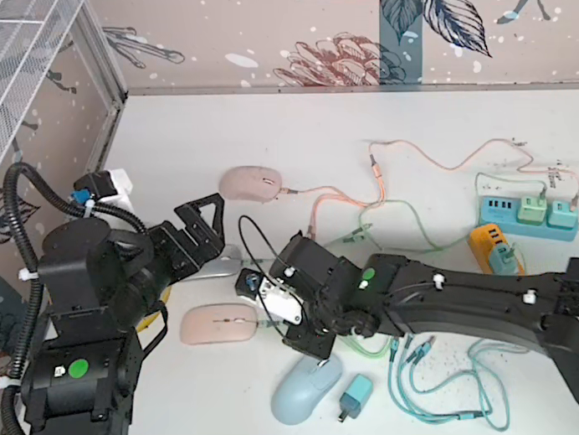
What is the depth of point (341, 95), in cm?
128.1
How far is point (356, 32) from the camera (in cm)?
118.8
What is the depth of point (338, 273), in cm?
69.1
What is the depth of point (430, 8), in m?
1.154
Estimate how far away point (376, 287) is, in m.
0.642
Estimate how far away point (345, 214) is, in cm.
105.0
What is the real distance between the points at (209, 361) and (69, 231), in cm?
41.0
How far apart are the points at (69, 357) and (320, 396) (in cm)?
41.4
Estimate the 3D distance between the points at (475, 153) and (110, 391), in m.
0.772
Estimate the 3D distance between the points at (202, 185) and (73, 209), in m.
0.475
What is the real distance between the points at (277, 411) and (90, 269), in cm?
42.3
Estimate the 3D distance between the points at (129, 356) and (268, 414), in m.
0.370
